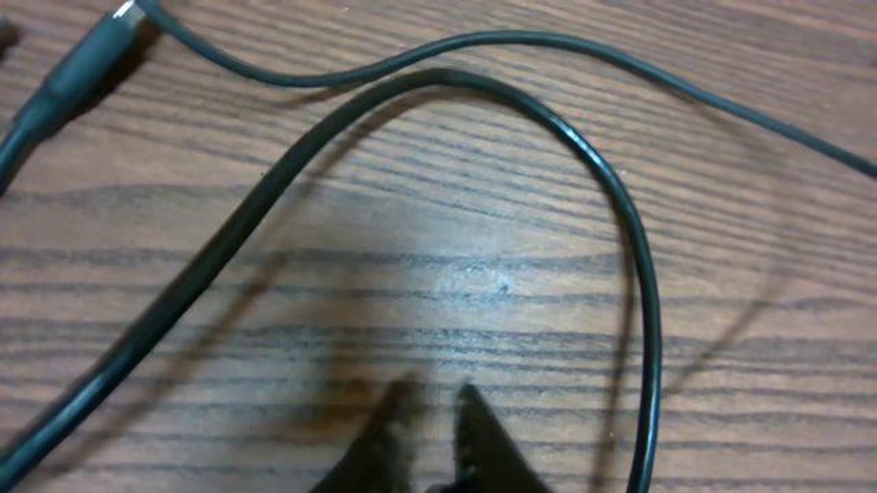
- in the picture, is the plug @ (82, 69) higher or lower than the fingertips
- In the picture, the plug @ (82, 69) appears higher than the fingertips.
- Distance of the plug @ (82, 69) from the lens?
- The camera is separated from the plug @ (82, 69) by 4.6 in.
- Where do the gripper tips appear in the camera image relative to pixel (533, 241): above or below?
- The gripper tips appear below pixel (533, 241) in the camera image.
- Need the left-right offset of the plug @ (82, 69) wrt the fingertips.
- Laterally, the plug @ (82, 69) lies away from the gripper tips by 3.7 in to the left.
